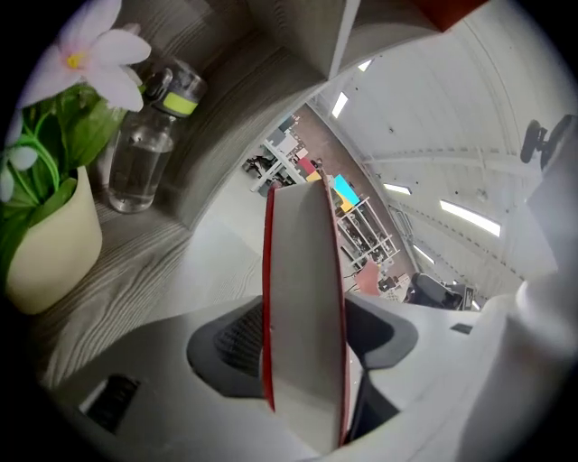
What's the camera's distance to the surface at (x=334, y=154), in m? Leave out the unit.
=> 4.218
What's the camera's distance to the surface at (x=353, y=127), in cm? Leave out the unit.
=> 321.7
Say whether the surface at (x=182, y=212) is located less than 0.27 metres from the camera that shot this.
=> Yes.
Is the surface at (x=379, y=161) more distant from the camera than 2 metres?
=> Yes.
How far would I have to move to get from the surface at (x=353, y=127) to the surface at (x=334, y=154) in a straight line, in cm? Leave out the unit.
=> 112.6
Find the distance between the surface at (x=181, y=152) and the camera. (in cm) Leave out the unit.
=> 14.0
